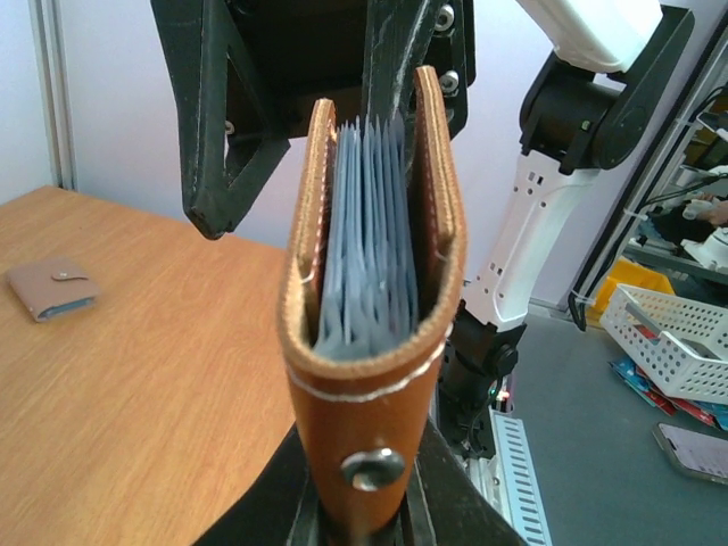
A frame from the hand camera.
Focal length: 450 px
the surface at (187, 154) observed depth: 12.0 cm
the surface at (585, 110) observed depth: 36.5 cm
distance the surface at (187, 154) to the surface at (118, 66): 78.6 cm
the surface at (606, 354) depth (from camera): 77.1 cm
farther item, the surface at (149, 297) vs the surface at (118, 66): the surface at (118, 66)
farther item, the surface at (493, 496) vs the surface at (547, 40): the surface at (547, 40)
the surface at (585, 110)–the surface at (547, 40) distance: 37.1 cm
